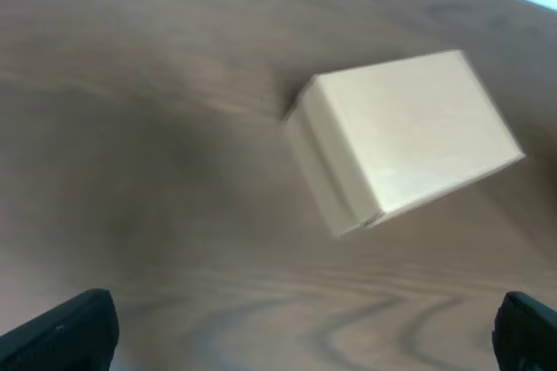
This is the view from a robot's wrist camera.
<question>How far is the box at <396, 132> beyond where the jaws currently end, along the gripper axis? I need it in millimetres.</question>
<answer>~275 millimetres.</answer>
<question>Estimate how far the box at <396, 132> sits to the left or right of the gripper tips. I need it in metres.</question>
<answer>Right 0.084 metres.</answer>
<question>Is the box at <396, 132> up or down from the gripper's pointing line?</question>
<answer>Down.</answer>
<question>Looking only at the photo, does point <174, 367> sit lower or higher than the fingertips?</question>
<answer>Lower.</answer>
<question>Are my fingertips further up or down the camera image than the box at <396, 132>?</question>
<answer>Down.</answer>
